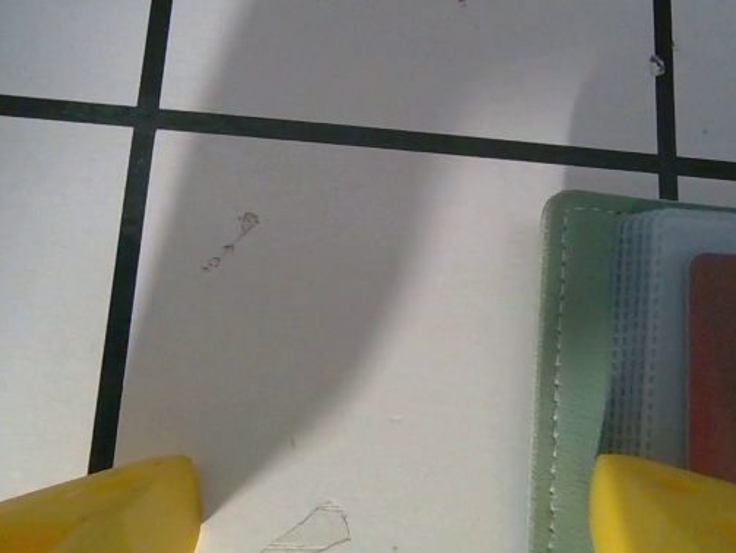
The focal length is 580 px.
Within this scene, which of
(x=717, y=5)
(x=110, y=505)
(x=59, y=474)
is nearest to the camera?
(x=110, y=505)

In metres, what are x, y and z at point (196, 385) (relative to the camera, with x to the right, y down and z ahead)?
(-0.029, 0.018, 0.099)

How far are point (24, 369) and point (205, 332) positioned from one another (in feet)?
0.10

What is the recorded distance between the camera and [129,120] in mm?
105

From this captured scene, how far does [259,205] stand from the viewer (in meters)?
0.10

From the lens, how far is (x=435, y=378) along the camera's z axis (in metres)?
0.10

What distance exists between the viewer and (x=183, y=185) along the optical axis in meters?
0.10

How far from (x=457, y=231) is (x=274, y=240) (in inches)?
1.31

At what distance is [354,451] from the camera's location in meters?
0.10

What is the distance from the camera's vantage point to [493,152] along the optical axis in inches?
4.31

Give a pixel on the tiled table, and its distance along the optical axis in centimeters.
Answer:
[359, 50], 11.1 centimeters

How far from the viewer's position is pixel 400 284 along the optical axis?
0.341 ft

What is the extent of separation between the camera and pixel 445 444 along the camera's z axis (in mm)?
100

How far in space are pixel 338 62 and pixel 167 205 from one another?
0.04 m

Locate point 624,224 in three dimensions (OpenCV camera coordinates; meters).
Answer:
(0.044, -0.009, 0.099)

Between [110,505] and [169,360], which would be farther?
[169,360]

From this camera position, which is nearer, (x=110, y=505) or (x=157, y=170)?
(x=110, y=505)
